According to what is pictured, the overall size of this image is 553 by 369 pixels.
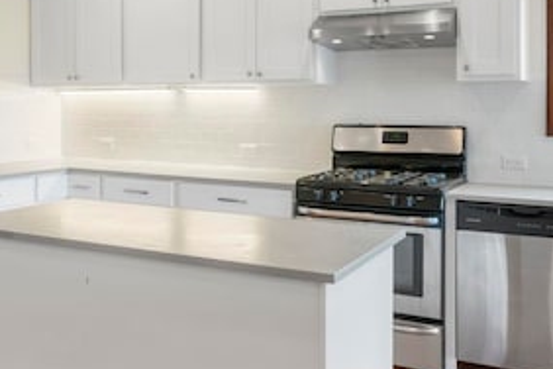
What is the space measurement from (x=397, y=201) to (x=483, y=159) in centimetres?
70

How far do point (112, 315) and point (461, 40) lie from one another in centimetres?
255

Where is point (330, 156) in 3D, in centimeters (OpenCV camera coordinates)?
(33, -18, 472)

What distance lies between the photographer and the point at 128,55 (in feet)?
16.3

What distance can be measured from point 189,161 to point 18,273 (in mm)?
2797

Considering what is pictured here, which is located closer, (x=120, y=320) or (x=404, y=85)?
(x=120, y=320)

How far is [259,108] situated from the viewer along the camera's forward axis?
4.94 m

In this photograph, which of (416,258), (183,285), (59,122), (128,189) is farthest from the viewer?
(59,122)

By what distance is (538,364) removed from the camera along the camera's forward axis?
12.0 feet

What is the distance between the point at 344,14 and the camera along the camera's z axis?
4233mm

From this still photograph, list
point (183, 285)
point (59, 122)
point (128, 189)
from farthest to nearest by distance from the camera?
point (59, 122) > point (128, 189) > point (183, 285)

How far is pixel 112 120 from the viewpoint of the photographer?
215 inches

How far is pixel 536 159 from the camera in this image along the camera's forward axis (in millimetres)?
4175

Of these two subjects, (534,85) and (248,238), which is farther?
(534,85)

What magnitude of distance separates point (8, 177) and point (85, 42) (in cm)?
120

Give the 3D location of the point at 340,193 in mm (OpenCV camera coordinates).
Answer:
(333, 49, 4035)

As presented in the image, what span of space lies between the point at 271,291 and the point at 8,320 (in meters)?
1.03

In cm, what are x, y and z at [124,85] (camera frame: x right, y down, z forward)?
(-103, -67, 501)

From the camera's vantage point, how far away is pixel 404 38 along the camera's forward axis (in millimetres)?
4047

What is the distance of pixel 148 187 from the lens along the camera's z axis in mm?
4650

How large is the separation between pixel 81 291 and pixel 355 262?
34.7 inches

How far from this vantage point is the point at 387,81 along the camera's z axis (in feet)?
14.8

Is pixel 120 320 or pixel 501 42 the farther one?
pixel 501 42
